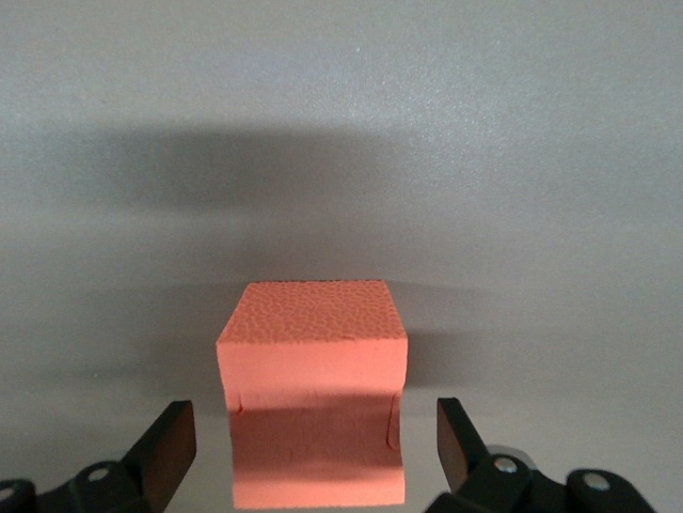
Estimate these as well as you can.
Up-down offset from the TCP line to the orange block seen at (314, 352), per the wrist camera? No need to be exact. Up by 3 cm.
